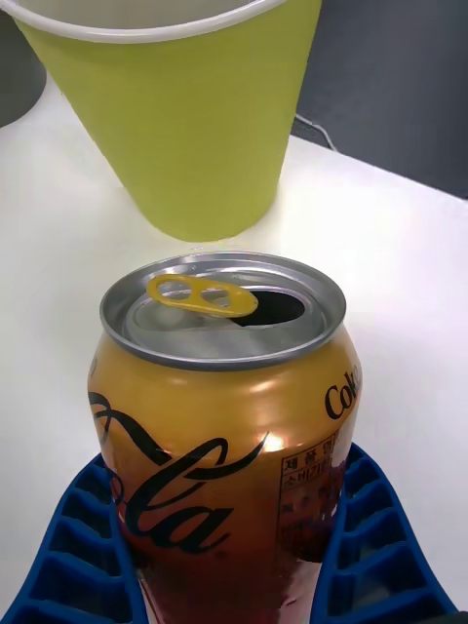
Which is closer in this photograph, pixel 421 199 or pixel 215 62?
pixel 215 62

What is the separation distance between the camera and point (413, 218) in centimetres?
37.5

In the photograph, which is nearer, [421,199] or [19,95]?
[421,199]

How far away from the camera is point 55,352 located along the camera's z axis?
0.36 meters

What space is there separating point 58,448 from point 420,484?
0.973 feet

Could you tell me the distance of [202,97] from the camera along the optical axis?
21.2cm

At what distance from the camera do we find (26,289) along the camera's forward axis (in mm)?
384

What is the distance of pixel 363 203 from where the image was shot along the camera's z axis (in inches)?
15.19

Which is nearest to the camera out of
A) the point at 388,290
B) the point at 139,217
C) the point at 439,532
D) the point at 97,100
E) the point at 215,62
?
the point at 215,62

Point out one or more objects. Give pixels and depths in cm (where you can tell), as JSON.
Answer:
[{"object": "green bin", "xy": [186, 128], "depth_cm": 23.4}, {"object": "can", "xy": [224, 409]}]

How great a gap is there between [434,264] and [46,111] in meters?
0.48

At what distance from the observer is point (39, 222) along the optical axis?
0.41m

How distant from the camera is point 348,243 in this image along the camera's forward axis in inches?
14.70

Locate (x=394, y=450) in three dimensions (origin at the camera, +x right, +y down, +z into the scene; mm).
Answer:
(133, 110, 307)

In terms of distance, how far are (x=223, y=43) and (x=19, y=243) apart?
0.32 meters

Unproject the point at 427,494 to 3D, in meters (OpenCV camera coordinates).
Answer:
(0.154, 0.140, 0.295)

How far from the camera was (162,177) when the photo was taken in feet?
0.95

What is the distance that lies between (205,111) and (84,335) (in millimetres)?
231
